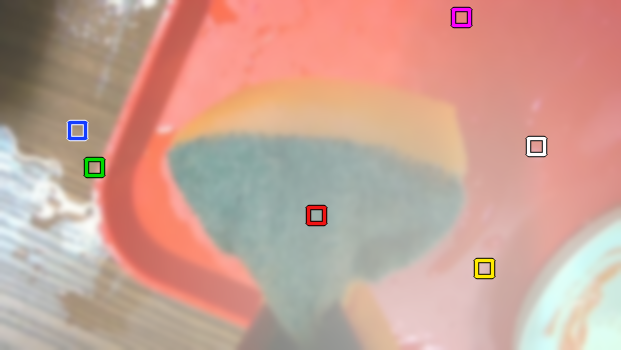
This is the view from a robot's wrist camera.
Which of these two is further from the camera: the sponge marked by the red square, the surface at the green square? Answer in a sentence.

Between the surface at the green square and the sponge marked by the red square, the one that lies farther from the camera is the surface at the green square.

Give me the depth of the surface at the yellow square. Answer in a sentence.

Seen from the camera, the surface at the yellow square lies at a depth of 23.7 centimetres.

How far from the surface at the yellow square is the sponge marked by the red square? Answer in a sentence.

The sponge marked by the red square and the surface at the yellow square are 18.9 centimetres apart.

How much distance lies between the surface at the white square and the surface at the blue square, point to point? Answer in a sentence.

The actual distance between the surface at the white square and the surface at the blue square is close to 22.8 centimetres.

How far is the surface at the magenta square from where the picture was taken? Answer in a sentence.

The z-distance from the camera to the surface at the magenta square is 19.8 centimetres.

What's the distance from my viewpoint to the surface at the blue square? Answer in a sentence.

The distance between the lens and the surface at the blue square is 20.1 centimetres.

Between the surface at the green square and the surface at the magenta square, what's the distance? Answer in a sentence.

The Euclidean distance from the surface at the green square to the surface at the magenta square measures 19.0 centimetres.

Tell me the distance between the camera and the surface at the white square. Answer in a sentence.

The range from the camera to the surface at the white square is 21.9 centimetres.

